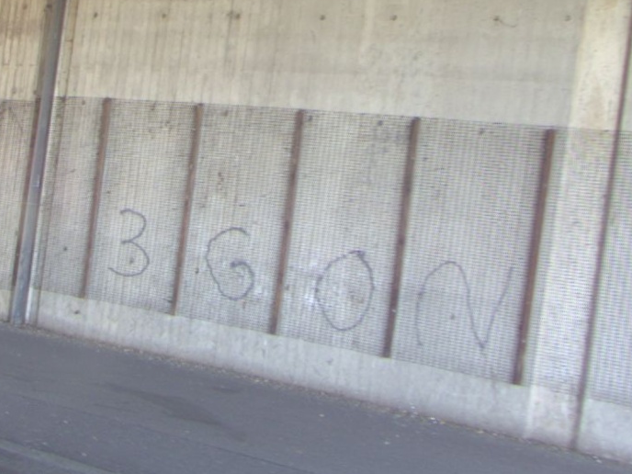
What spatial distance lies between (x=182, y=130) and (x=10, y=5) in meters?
2.67

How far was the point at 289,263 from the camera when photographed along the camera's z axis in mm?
8422

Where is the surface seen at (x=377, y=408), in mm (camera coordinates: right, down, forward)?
(493, 1407, 8007)

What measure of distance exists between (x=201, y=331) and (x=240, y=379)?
673mm

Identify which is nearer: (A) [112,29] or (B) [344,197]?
(B) [344,197]

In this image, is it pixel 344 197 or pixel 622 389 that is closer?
pixel 622 389

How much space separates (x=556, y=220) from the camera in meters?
7.74

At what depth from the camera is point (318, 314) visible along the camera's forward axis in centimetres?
833

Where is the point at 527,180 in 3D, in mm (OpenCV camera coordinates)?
(1662, -445, 7836)

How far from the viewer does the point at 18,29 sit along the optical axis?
378 inches

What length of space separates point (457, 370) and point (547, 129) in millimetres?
2006

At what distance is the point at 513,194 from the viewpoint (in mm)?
7833

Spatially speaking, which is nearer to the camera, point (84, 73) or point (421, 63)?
point (421, 63)

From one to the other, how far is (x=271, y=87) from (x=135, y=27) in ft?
5.46

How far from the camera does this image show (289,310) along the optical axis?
8.42 meters

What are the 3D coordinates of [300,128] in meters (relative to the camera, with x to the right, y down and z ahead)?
(-0.15, -0.95, 8.36)

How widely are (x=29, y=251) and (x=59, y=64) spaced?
197 centimetres

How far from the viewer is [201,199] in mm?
8770

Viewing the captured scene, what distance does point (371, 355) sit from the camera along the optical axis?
26.7ft

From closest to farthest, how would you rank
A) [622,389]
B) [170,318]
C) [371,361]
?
[622,389] → [371,361] → [170,318]

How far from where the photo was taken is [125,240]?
9064mm

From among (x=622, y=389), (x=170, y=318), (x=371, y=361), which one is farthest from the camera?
(x=170, y=318)

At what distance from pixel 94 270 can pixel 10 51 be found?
2611mm
